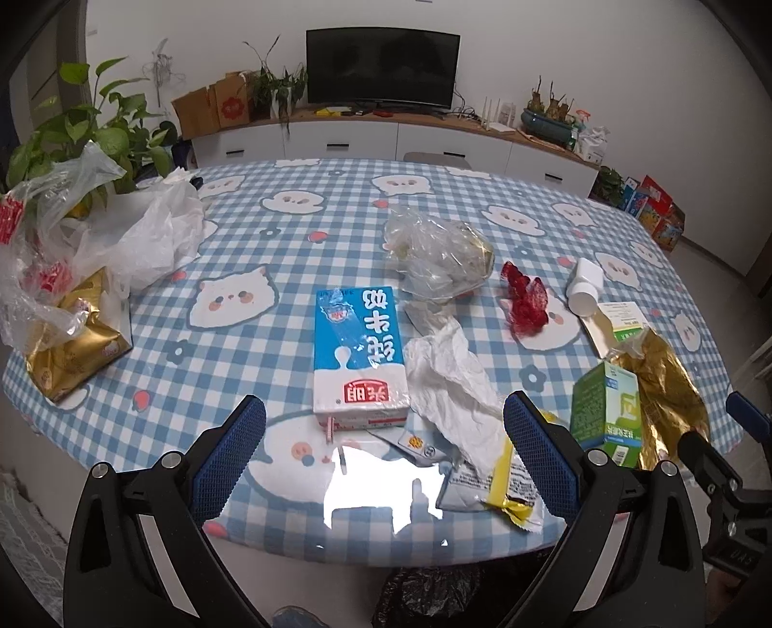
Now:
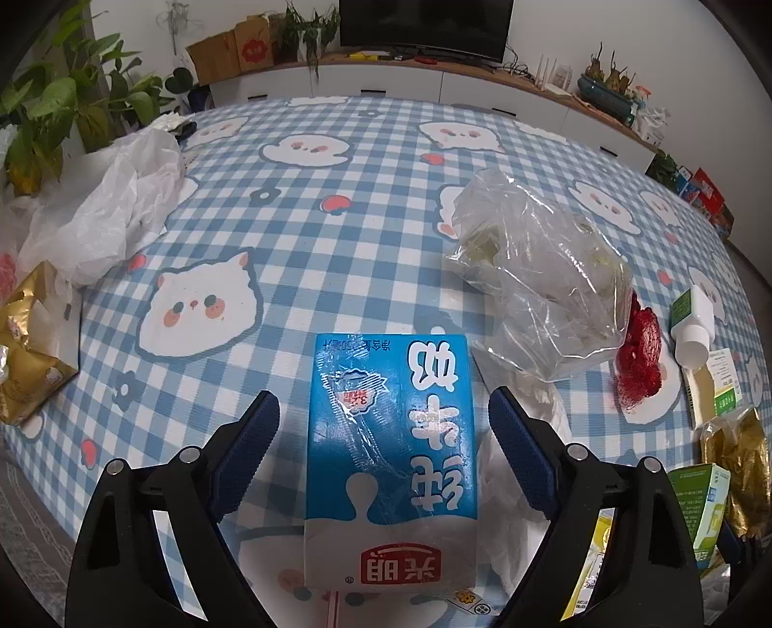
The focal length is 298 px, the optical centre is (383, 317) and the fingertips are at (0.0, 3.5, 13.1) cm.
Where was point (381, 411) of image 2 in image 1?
[350, 319]
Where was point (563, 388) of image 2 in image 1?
[466, 325]
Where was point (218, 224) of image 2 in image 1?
[240, 251]
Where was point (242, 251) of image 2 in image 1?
[261, 266]
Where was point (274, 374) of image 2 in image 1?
[288, 327]
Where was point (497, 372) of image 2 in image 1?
[417, 313]
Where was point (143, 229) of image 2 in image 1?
[180, 254]
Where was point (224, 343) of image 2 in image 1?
[255, 315]
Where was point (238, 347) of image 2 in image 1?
[265, 316]
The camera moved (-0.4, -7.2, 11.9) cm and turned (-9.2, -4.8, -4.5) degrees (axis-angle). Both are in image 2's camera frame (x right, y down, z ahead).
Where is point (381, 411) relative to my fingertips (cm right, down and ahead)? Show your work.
Same point in image 1: (350, 319)
Lens distortion: small
With the camera's turn undone = (350, 319) rotated by (9.2, 4.8, 4.5) degrees = (377, 269)
Shift in y = 269 − 411 = -142 px
Pixels from centre = 269 − 317 = -48 px
Depth = (focal length × move down − pixels from centre × move ahead) / shift = (298 × (-7.2) − (-48) × 11.9) / (-142) = (-2145.6 − (-571.2)) / (-142) = -1574.4 / (-142) = 11.1 cm
Right of the camera = (x − centre x) × depth / focal length = (381 − 383) × 11.1 / 298 = -0.1 cm
Down from the camera = (y − centre y) × depth / focal length = (411 − 317) × 11.1 / 298 = 3.5 cm
Offset = (right, down, depth) − fingertips = (-0.1, 3.5, 11.1) − (0.0, 3.5, 13.1) = (-0.1, 0.0, -2.0) cm
Between the fingers? yes
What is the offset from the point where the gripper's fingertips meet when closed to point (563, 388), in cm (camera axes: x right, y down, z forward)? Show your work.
Same point in image 1: (466, 325)
Lens distortion: too large to triangulate
Estimated depth ≈ 15.5 cm
Right of the camera ≈ 11.1 cm
Down from the camera ≈ 4.3 cm
Offset = (right, down, depth) − fingertips = (11.1, 4.3, 15.5) − (0.0, 3.5, 13.1) = (11.1, 0.8, 2.4) cm
Between the fingers? no
